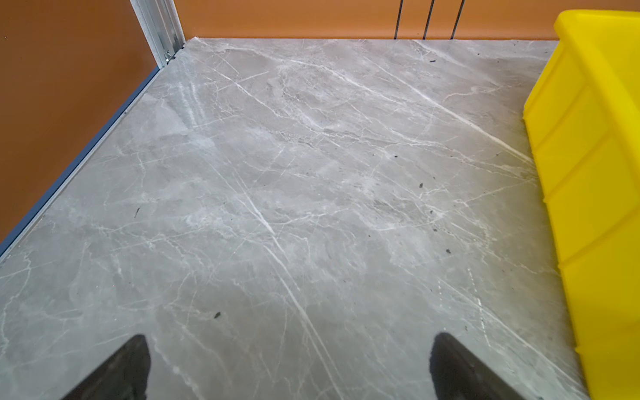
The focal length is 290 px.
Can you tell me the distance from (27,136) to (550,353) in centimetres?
42.6

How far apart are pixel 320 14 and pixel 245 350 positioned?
0.398 metres

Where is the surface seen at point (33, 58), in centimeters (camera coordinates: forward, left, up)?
(25.1, 27.7, 12.7)

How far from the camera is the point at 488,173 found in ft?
0.767

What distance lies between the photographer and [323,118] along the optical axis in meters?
0.279

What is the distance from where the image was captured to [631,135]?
0.473 feet

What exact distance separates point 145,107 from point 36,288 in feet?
0.626

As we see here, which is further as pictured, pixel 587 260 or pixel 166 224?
pixel 166 224

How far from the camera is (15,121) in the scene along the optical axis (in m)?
0.242

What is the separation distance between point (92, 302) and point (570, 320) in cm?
27.6

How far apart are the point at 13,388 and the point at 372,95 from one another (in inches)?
13.01

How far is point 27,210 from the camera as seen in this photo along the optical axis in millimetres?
258

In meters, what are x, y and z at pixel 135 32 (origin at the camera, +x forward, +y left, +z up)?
(0.374, 0.259, 0.219)

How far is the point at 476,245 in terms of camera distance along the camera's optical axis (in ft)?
0.648

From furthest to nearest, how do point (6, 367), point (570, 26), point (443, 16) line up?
point (443, 16)
point (570, 26)
point (6, 367)

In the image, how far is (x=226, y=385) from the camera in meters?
0.151

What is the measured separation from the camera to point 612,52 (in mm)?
229

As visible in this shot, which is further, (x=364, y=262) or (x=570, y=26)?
(x=570, y=26)

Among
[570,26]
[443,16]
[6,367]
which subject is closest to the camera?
[6,367]

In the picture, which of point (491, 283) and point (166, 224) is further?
point (166, 224)

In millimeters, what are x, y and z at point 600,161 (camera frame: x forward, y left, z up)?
(162, -143, 19)

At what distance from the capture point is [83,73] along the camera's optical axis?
30.4 cm

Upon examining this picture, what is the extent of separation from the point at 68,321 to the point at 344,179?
0.202 meters
